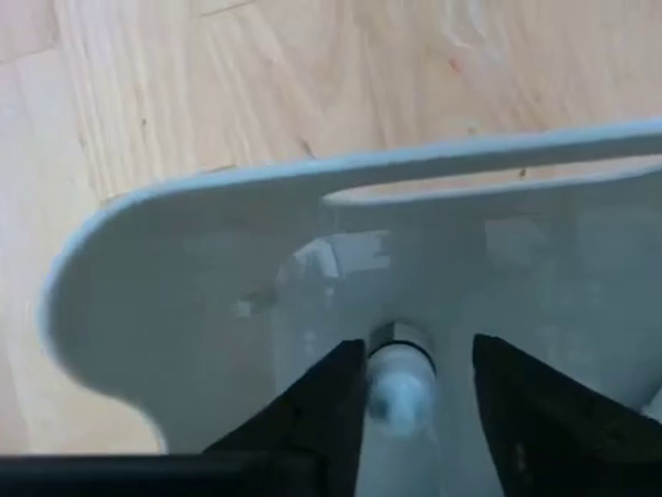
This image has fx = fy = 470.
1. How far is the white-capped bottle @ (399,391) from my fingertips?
I estimate 12 millimeters.
